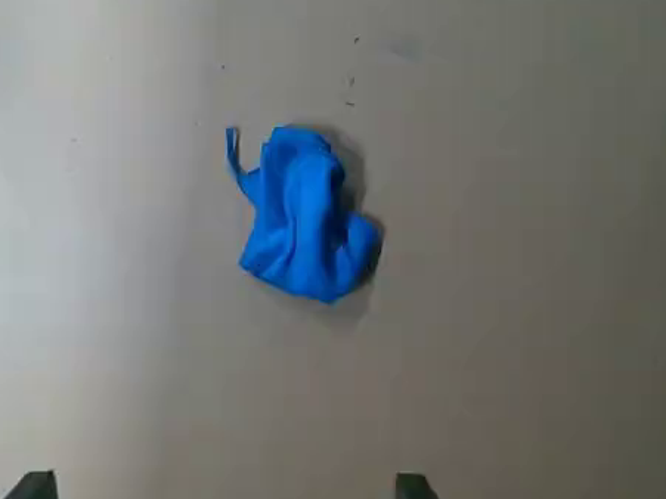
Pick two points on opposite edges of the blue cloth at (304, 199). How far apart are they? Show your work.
Real span ≈ 15.6 cm
Opposite edges: (296, 125), (316, 298)
Span in the image = √((316 − 296)² + (298 − 125)²) = 174 px
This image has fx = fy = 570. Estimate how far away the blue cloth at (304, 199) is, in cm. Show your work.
Depth = focal length × real span ÷ span in the image = 570 × 15.6 ÷ 174 = 51.1 cm
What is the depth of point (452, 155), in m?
0.530
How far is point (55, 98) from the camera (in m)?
0.531
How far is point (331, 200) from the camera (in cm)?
49.8
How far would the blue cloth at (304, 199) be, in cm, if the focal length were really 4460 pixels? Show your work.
Depth = focal length × real span ÷ span in the image = 4460 × 15.6 ÷ 174 = 399.9 cm
